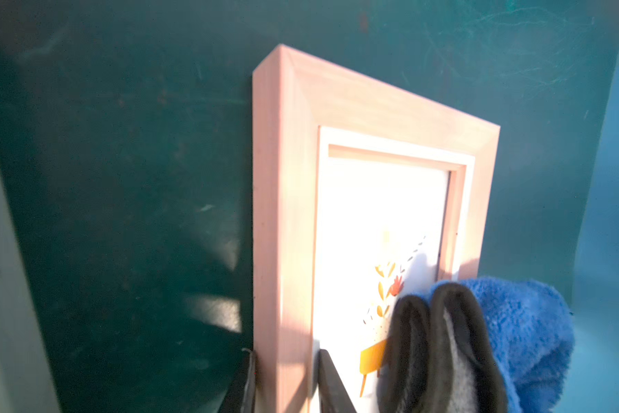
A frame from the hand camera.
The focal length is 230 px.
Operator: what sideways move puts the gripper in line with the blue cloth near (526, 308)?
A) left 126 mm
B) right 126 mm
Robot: B)
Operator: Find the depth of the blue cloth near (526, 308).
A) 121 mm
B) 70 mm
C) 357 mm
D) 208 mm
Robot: A)
